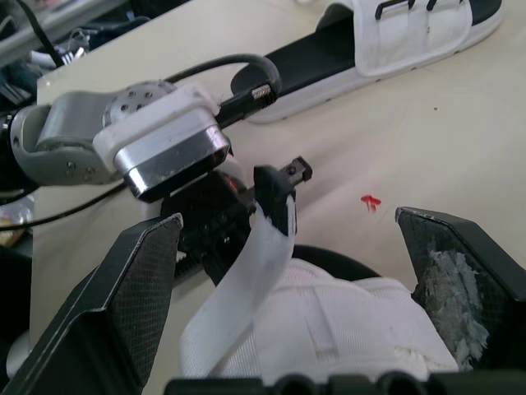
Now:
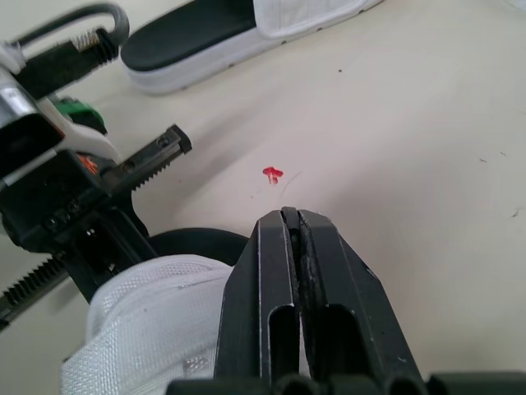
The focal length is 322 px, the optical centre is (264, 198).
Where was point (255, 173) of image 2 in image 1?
[354, 199]
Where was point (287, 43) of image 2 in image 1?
[381, 80]
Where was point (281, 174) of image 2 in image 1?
[379, 202]
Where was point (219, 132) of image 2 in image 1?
[319, 161]
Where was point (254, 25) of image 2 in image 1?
[353, 65]
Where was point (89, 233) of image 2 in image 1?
[225, 240]
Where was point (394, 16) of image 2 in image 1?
[492, 57]
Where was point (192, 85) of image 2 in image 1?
[292, 116]
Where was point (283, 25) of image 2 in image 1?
[379, 65]
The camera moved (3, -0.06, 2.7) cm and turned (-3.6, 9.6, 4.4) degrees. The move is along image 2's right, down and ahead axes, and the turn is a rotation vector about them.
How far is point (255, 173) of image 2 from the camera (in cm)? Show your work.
Match in image 1: (354, 199)
Lens distortion: small
Without the rotation = (354, 199) rotated by (3.6, -9.6, -4.4) degrees = (297, 174)
Parallax in x = 297 - 255 = 42 px
Pixels from centre = 297 - 264 = 33 px
Depth = (focal length * move right - pixels from centre * move ahead) / parallax = (322 * 3 - 33 * 2.7) / 42 = (966 - 89.1) / 42 = 876.9 / 42 = 20.9 cm
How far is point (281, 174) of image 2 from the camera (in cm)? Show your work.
Match in image 1: (379, 202)
Lens distortion: small
Without the rotation = (379, 202) rotated by (3.6, -9.6, -4.4) degrees = (320, 176)
Parallax in x = 320 - 281 = 39 px
Pixels from centre = 320 - 264 = 56 px
Depth = (focal length * move right - pixels from centre * move ahead) / parallax = (322 * 3 - 56 * 2.7) / 39 = (966 - 151.2) / 39 = 814.8 / 39 = 20.9 cm
